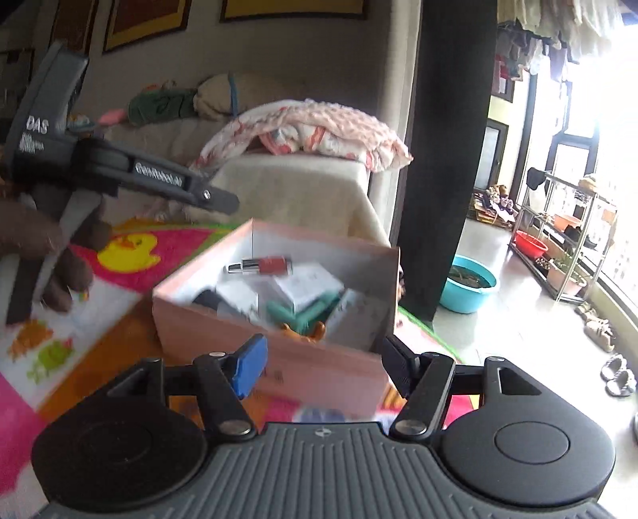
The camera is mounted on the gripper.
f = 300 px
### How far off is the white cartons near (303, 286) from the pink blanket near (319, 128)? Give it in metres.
About 0.310 metres

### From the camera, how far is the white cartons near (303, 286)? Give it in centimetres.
About 33.4 centimetres

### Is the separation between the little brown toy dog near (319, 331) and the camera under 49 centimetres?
Yes

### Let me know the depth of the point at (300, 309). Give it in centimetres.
About 30.9 centimetres

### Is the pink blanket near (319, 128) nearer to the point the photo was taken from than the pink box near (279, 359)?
No

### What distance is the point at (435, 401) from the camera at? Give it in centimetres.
About 6.4 centimetres

